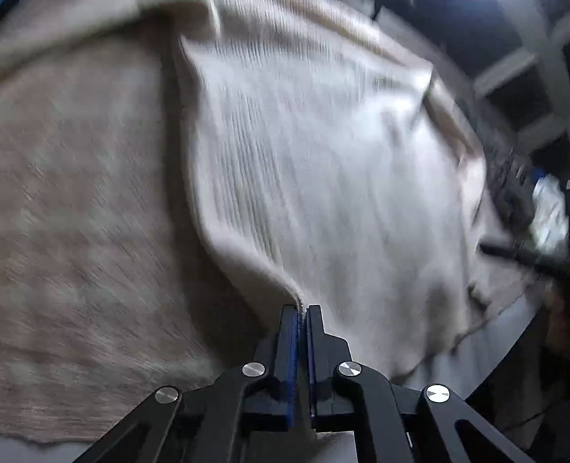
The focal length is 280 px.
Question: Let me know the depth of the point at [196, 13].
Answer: The camera is 0.165 m from the point at [196, 13].

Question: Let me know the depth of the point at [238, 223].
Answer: The camera is 0.149 m from the point at [238, 223].

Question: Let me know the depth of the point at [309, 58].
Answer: The camera is 0.221 m from the point at [309, 58].

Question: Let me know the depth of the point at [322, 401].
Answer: The camera is 0.067 m from the point at [322, 401].

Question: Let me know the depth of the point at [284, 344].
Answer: The camera is 0.087 m from the point at [284, 344].

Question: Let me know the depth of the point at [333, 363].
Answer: The camera is 0.080 m from the point at [333, 363].

